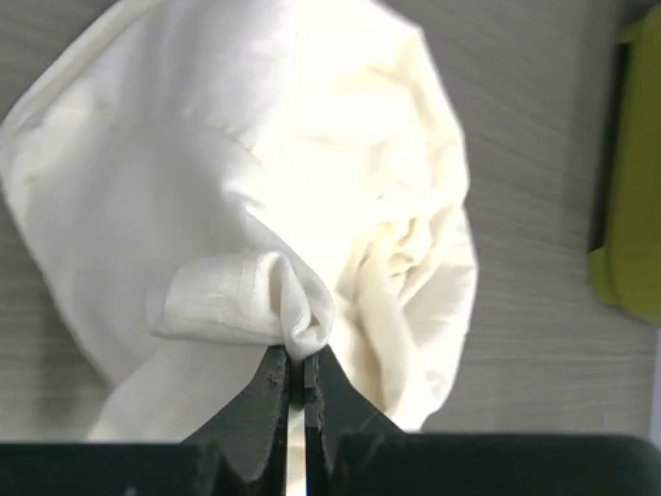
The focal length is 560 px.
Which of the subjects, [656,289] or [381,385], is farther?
[656,289]

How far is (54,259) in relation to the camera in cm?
24.2

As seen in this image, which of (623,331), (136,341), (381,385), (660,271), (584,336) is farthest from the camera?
(623,331)

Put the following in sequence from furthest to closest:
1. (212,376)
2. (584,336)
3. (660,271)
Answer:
(584,336) → (660,271) → (212,376)

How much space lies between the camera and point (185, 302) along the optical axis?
0.467 ft

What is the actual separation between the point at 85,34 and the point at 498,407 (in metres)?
0.410

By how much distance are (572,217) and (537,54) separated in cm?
16.1

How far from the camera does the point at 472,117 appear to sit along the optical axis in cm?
45.3

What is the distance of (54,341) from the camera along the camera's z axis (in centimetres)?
24.5

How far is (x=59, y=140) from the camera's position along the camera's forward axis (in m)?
0.243

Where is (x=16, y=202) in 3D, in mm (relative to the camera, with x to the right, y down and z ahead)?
(-136, -20, 236)

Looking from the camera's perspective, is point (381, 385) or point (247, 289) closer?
point (247, 289)

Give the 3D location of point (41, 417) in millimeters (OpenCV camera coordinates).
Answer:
(-131, 77, 240)

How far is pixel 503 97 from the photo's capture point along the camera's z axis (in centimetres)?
48.1

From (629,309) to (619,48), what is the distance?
11.34 inches

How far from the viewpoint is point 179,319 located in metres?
0.143

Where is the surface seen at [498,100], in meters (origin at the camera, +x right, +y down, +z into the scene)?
(0.141, -0.123, 0.477)

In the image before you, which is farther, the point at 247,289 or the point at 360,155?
the point at 360,155

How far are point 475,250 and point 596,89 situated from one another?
27.2 cm

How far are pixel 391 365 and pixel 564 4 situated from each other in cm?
43.4

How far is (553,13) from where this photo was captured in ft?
1.761

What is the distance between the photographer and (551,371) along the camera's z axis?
53.2 cm

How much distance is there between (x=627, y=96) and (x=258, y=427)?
63.5cm
